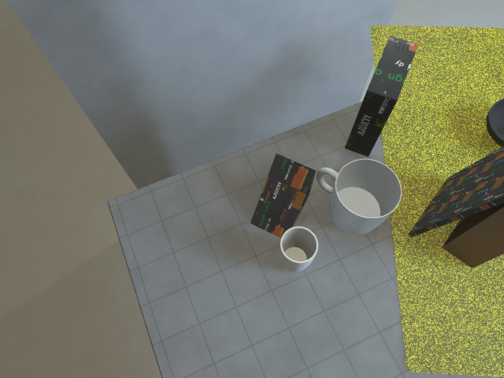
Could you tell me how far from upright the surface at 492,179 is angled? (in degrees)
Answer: 10
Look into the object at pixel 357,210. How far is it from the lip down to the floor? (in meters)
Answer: 0.083
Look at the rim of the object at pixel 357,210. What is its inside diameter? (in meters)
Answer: 0.088
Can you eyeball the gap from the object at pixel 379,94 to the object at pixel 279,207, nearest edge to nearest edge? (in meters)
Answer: 0.107
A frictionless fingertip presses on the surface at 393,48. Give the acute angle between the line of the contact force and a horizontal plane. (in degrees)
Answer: 90
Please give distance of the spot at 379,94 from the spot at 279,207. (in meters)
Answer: 0.211
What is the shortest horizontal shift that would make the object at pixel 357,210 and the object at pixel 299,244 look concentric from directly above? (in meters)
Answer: 0.125
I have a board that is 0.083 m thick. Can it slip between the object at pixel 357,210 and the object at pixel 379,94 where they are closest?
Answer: no
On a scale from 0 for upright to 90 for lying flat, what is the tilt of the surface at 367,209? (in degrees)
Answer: 90
